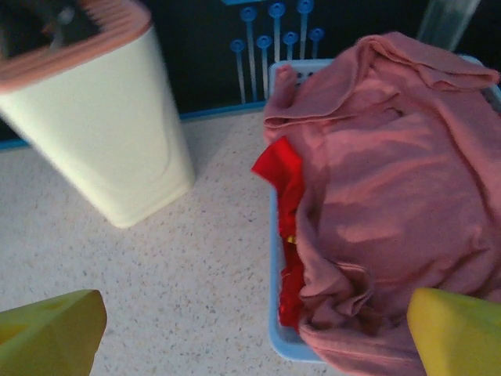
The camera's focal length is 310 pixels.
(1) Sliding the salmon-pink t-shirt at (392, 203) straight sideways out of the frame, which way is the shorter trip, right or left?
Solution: Right.
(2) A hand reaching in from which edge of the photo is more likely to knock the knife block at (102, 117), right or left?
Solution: Left.
